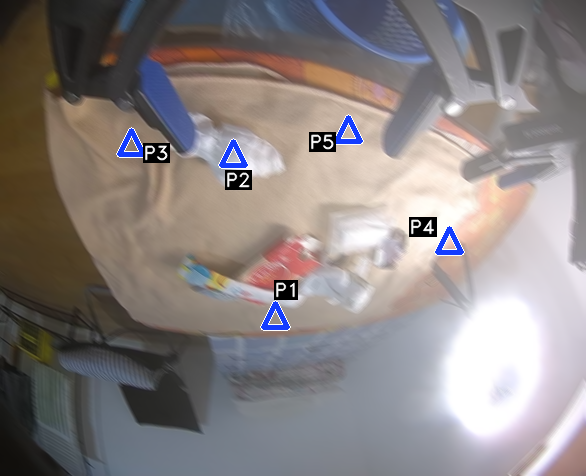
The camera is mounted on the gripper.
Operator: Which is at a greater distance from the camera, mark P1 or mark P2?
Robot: mark P1
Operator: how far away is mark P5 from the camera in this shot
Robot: 20.9 cm
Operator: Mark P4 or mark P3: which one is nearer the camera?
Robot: mark P3
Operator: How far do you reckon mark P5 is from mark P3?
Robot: 22.0 cm
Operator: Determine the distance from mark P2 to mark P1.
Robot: 38.1 cm
